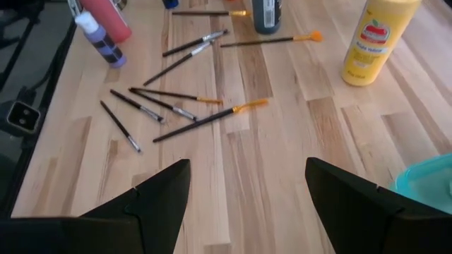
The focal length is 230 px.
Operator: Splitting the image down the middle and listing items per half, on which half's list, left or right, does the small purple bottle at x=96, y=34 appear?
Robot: Left.
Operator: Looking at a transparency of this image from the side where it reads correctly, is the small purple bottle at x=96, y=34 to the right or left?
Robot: Left.
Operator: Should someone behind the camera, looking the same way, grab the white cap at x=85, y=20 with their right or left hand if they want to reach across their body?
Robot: Right.
